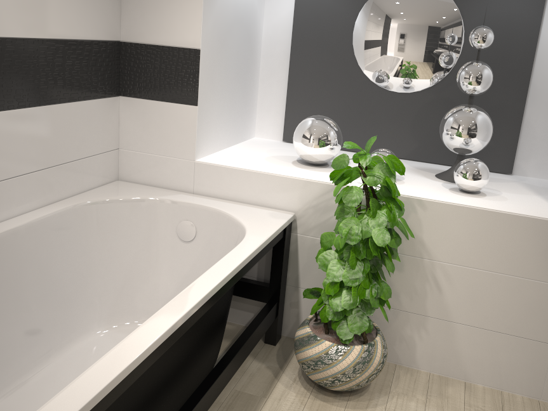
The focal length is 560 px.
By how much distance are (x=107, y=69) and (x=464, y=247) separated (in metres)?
1.90

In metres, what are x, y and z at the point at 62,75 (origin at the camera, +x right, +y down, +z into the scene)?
(-0.94, -0.58, 2.47)

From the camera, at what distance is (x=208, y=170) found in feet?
9.34

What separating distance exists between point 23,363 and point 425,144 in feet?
7.69

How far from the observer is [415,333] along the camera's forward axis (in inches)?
106

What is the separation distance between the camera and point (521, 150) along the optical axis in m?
3.13

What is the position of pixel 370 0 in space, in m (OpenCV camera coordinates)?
(0.55, -1.17, 3.15)

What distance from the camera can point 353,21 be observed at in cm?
322

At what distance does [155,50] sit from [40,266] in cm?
117

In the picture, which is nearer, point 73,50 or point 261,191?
point 73,50

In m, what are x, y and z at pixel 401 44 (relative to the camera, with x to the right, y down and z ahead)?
(0.71, -0.90, 3.11)

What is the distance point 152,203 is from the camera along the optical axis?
2786 mm

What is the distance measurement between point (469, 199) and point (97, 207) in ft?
5.69

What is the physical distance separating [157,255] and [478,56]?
1883 millimetres

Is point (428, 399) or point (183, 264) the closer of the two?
point (428, 399)

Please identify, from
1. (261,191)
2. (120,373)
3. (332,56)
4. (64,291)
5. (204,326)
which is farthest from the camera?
(332,56)

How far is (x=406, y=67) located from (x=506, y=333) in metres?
1.51

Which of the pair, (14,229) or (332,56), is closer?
(14,229)

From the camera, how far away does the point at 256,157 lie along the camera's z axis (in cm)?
305

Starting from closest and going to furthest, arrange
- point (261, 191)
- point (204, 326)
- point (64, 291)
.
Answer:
point (204, 326)
point (64, 291)
point (261, 191)

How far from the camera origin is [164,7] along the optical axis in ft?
8.86

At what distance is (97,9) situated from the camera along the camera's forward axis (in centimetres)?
261

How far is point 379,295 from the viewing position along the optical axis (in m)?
2.36
